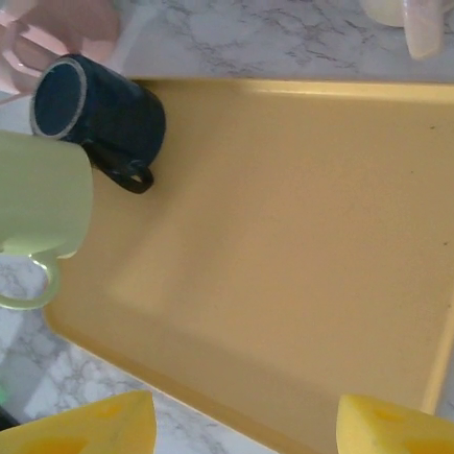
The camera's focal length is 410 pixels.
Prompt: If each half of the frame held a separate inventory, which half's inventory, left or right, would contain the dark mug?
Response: Left.

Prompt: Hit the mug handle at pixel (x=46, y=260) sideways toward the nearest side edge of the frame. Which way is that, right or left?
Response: Left.

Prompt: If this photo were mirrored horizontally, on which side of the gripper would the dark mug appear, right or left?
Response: Right.

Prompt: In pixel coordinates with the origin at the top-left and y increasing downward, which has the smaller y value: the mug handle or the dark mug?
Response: The dark mug.

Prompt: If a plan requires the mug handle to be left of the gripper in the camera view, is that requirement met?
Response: Yes.

